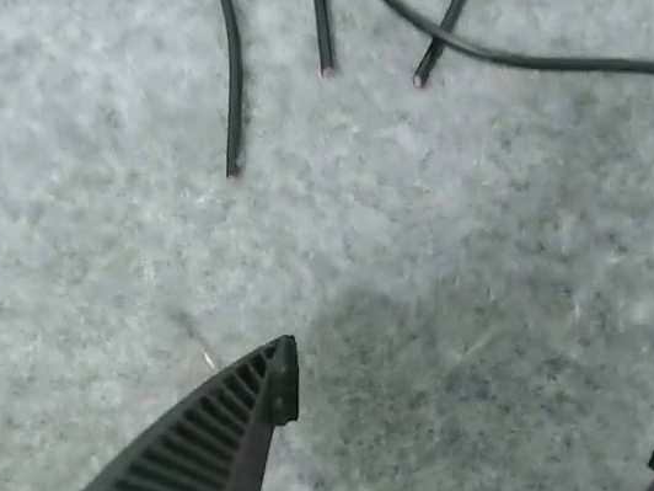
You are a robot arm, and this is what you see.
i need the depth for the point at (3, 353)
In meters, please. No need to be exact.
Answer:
0.15 m from the camera.
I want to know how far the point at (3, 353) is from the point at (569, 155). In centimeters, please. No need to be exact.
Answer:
Best guess: 17 cm.
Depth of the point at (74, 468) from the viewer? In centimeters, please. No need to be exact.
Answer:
The depth is 15 cm.
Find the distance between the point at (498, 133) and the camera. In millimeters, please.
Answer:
It's 162 mm away.
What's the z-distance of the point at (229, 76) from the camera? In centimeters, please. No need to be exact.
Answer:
The point at (229, 76) sits about 17 cm away.
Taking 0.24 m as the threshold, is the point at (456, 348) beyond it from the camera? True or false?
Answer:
false
